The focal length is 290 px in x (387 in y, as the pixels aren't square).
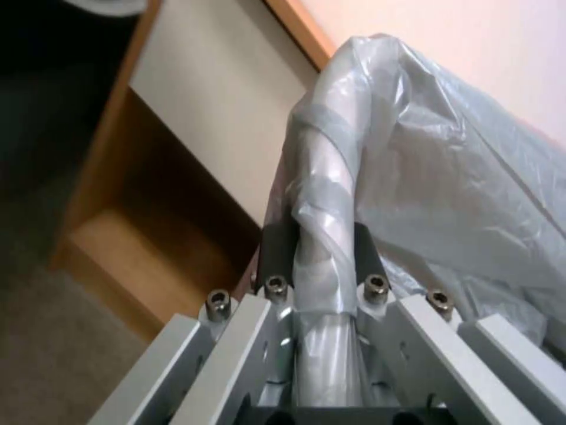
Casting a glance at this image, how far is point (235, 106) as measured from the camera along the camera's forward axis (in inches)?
12.00

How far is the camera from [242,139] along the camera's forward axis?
316mm

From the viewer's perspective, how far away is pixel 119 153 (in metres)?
0.40

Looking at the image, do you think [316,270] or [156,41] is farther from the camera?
[156,41]

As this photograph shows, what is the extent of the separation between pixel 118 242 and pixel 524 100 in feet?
2.54

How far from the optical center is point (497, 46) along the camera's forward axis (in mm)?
539

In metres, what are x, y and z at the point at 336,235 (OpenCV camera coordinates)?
(0.018, 0.006, 0.101)

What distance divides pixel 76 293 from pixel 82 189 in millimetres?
142

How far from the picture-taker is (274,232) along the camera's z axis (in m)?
0.12

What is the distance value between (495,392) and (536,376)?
1.4 centimetres

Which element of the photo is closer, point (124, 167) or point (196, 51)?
point (196, 51)

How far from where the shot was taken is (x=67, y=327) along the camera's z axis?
1.341 ft

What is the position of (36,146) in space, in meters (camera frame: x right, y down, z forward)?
(-0.429, -0.086, 0.491)

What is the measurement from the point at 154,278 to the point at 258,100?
0.982 feet

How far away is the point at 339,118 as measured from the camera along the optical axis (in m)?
0.11

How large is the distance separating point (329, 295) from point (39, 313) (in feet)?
1.55

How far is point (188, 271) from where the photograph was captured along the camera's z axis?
1.698 ft

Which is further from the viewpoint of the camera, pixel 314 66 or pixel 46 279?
pixel 46 279

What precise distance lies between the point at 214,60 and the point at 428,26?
45.1 cm

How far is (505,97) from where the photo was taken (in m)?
0.57

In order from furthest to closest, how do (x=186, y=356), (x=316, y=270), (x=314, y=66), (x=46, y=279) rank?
(x=46, y=279) → (x=314, y=66) → (x=316, y=270) → (x=186, y=356)

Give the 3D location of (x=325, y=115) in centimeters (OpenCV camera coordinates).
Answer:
(1.6, -2.8, 11.2)

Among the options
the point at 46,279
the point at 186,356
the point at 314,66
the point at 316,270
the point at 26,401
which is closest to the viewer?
the point at 186,356
